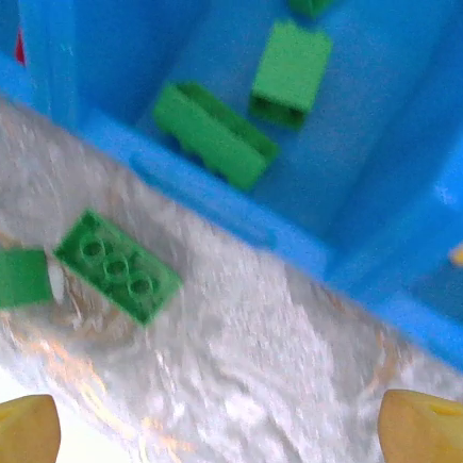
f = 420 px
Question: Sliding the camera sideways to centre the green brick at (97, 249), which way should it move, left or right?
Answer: Left

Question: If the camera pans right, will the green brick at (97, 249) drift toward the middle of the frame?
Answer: No

